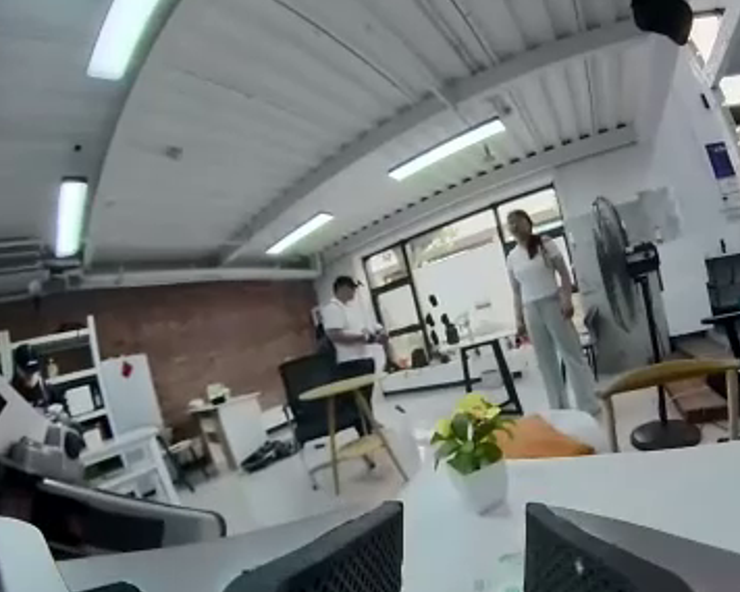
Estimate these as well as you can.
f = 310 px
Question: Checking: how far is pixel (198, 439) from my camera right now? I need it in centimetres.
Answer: 385.6cm.

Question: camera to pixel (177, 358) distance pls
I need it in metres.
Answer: 4.322m.

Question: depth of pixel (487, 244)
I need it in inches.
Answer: 173.6in.

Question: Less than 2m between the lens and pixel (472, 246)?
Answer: No.

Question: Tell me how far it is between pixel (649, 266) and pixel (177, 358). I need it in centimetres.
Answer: 526.0cm.

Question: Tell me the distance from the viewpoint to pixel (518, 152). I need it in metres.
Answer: 3.649m.

